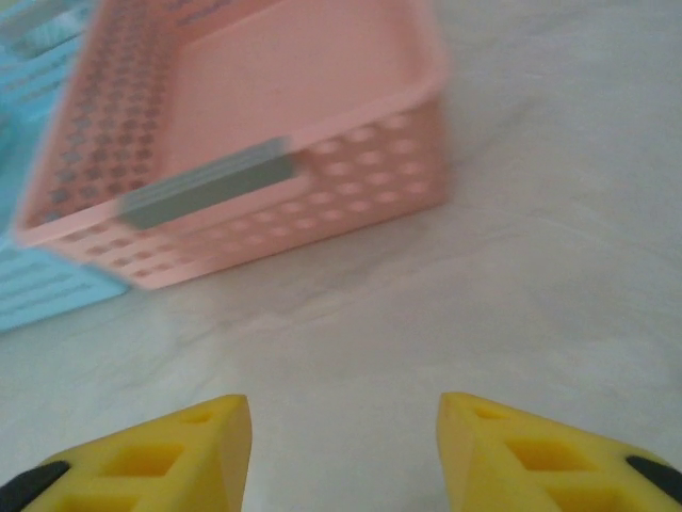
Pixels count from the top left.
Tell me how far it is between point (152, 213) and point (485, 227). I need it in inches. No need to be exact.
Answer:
The distance separating point (152, 213) and point (485, 227) is roughly 6in.
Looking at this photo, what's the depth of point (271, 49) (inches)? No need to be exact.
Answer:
The z-distance from the camera to point (271, 49) is 13in.
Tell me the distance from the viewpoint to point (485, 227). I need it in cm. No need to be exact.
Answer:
The distance from the camera to point (485, 227) is 20cm.
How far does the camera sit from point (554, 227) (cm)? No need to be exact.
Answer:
The estimated depth of point (554, 227) from the camera is 19cm.
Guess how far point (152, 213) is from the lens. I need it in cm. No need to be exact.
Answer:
The depth of point (152, 213) is 17cm.
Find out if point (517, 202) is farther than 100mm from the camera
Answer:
Yes.
